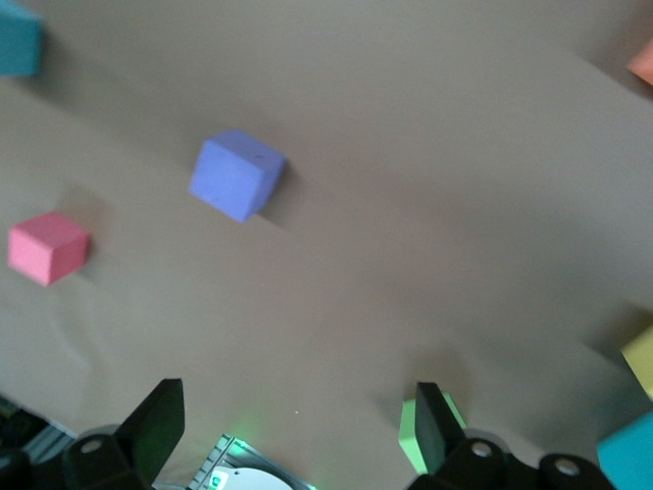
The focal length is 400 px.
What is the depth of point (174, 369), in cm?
59.6
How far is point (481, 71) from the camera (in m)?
0.335
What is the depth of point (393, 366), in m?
0.488
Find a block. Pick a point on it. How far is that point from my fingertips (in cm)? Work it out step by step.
Where the fingertips would meet: at (302, 390), depth ≈ 16.4 cm
Block: at (239, 168), depth ≈ 36.7 cm
Forward = object depth − fingertip depth = 36.7 − 16.4 = 20.3 cm
Right of the fingertips ≈ -7.3 cm
Down from the fingertips ≈ -13.2 cm
Distance = √(forward² + right² + down²) = √(20.3² + (-7.3)² + (-13.2)²) = 25.3 cm
